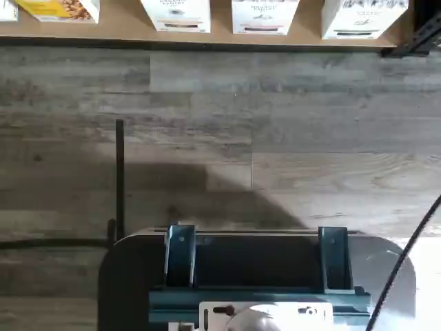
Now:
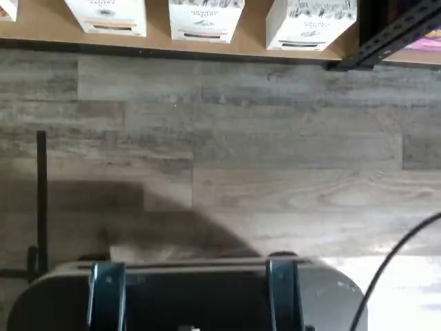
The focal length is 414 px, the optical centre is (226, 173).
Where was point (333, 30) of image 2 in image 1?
[386, 18]
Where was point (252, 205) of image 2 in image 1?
[307, 187]
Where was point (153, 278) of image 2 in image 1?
[218, 240]
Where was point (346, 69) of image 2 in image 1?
[401, 56]
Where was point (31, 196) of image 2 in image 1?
[111, 177]
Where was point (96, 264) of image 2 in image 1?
[171, 226]
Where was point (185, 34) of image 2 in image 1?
[245, 29]
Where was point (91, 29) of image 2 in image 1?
[162, 28]
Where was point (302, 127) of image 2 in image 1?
[357, 113]
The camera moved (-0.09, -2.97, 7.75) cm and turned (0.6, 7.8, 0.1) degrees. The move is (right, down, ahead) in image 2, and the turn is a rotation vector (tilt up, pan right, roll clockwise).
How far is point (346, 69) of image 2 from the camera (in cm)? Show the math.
Same point in image 1: (401, 56)
Lens distortion: small
Without the rotation = (401, 56) rotated by (-0.6, -7.8, -0.1) degrees = (337, 66)
Parallax in x = 337 − 346 = -9 px, too small to triangulate
Depth ≈ 94.7 cm
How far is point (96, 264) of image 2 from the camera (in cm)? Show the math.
Same point in image 1: (171, 226)
Lens distortion: small
Without the rotation = (171, 226) rotated by (-0.6, -7.8, -0.1) degrees = (112, 232)
Parallax in y = 232 − 264 = -32 px
Pixels from centre = 232 − 173 = 59 px
Depth = (focal length × move down − pixels from centre × move ahead) / parallax = (414 × (-2.97) − 59 × 7.75) / (-32) = (-1229.58 − 457.25) / (-32) = -1686.83 / (-32) = 52.7 cm
